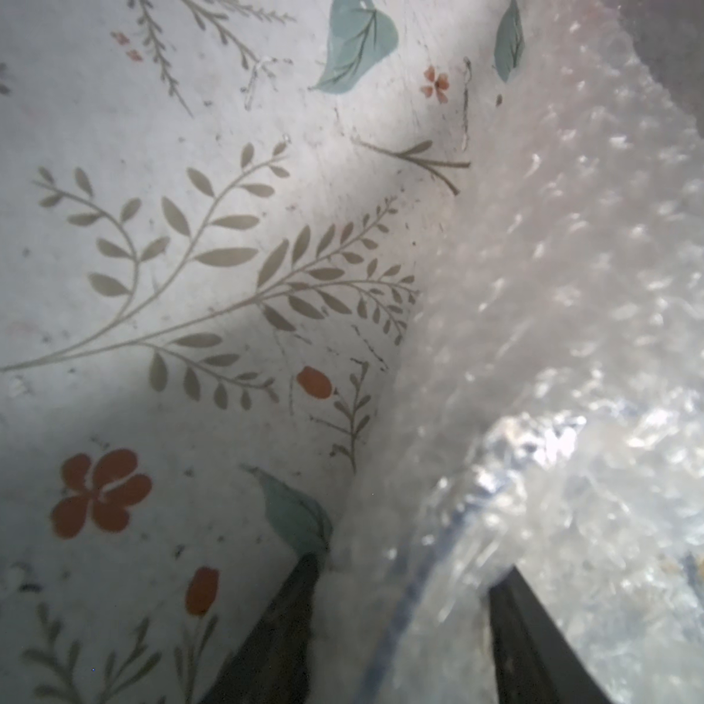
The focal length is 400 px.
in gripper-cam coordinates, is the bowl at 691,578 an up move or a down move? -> down
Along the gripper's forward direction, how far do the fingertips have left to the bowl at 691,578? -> approximately 0.7 centimeters
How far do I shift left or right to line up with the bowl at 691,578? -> 7.9 centimeters right
